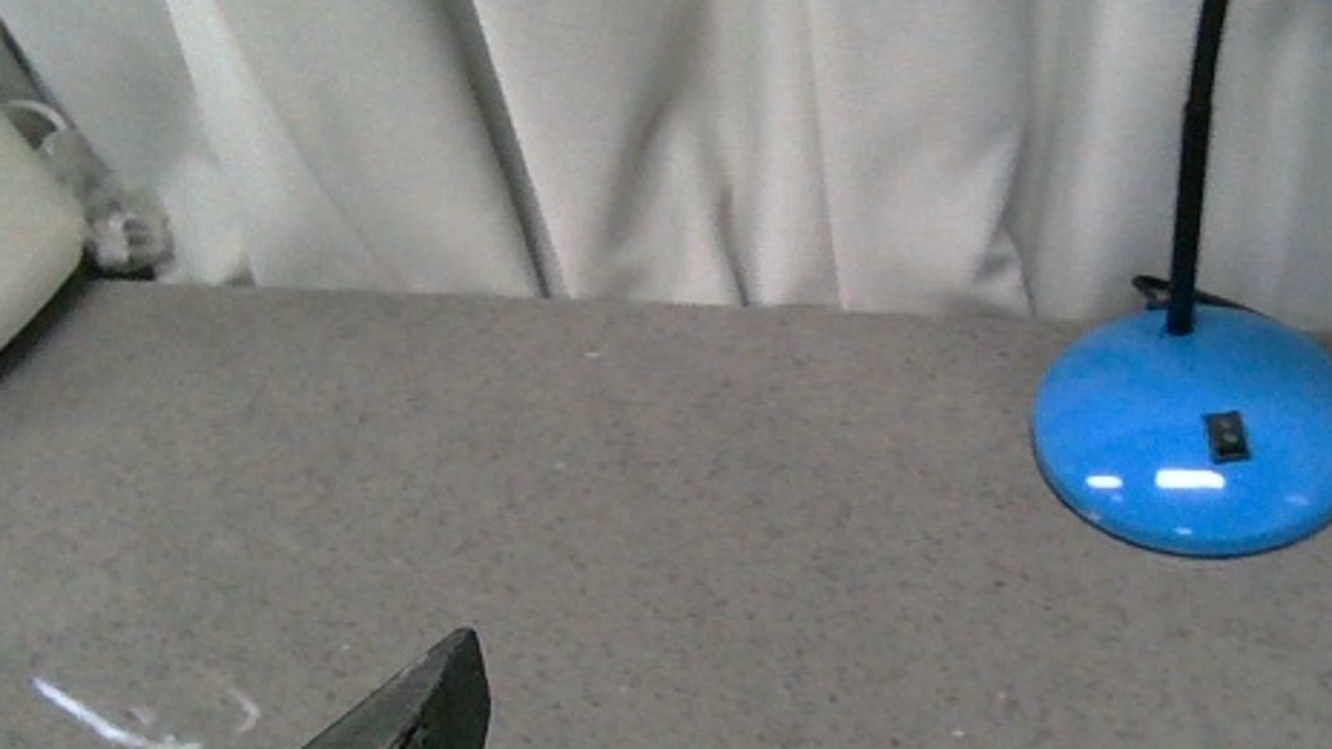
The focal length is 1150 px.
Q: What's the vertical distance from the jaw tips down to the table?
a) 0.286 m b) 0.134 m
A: a)
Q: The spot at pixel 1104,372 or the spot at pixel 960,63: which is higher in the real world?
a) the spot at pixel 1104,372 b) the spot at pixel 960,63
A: b)
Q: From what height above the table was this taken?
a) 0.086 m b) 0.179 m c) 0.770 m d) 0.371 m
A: d)
